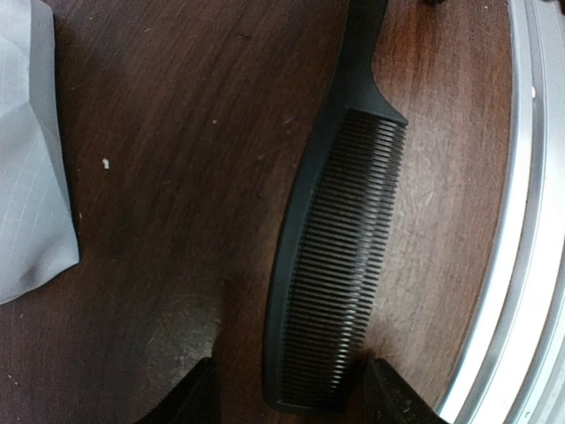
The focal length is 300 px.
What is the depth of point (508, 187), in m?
0.098
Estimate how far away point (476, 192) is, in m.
0.098
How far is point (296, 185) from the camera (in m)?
0.100
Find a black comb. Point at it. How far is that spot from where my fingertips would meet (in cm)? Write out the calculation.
Where the fingertips would meet: at (293, 375), depth ≈ 9.3 cm
Black comb: at (334, 233), depth ≈ 9.8 cm
Forward = object depth − fingertip depth = 9.8 − 9.3 = 0.5 cm
Right of the fingertips ≈ 1.4 cm
Down from the fingertips ≈ -4.9 cm
Straight-line distance = √(forward² + right² + down²) = √(0.5² + 1.4² + (-4.9)²) = 5.1 cm
